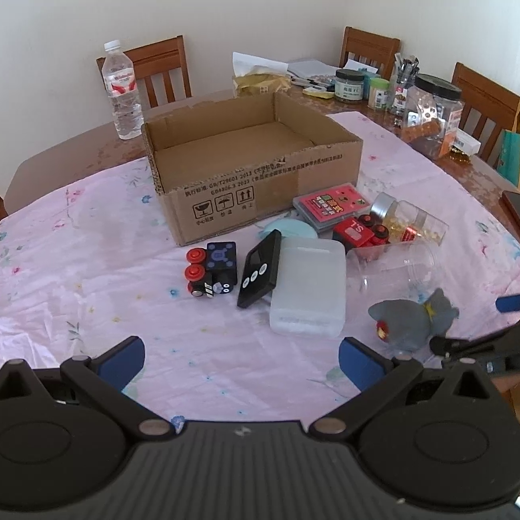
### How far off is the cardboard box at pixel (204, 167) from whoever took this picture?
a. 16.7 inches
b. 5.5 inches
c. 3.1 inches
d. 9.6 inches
a. 16.7 inches

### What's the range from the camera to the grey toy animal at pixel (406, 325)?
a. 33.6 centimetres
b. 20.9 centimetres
b. 20.9 centimetres

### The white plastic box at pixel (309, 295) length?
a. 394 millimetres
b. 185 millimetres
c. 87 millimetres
c. 87 millimetres

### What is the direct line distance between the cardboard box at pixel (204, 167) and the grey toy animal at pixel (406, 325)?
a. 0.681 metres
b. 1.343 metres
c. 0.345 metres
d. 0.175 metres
c. 0.345 metres

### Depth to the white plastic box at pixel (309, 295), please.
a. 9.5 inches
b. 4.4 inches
a. 9.5 inches

